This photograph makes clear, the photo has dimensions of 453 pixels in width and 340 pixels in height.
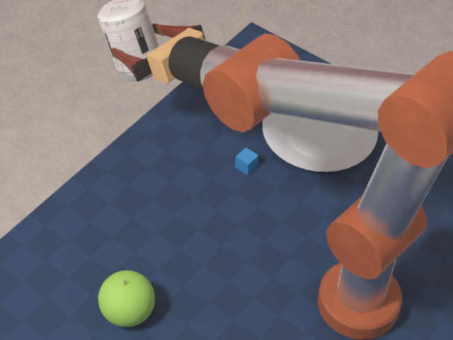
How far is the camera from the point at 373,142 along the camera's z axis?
1.60 meters

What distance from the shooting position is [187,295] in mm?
1414

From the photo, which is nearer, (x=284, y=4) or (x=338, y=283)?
(x=338, y=283)

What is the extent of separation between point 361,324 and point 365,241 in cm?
19.0

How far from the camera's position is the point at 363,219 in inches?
47.81

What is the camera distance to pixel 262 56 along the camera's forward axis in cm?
121.3

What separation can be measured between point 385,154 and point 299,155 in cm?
47.5

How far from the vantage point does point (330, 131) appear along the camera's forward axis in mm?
1631

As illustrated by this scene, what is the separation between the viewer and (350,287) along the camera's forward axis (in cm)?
133.0

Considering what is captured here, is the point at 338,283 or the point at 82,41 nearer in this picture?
the point at 338,283

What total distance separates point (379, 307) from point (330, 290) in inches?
2.97

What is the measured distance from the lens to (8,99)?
2.86 metres

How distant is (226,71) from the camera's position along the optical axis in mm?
1193

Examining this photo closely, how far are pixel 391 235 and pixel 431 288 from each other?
261mm

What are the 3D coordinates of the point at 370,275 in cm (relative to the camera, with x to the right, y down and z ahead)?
(19.0, 13.9, 124.5)

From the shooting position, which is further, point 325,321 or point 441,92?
point 325,321

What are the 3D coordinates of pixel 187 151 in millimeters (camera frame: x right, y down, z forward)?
(-67, -31, 1598)

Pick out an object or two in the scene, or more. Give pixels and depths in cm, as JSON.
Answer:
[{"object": "jar", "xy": [127, 31], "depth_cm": 140.2}]
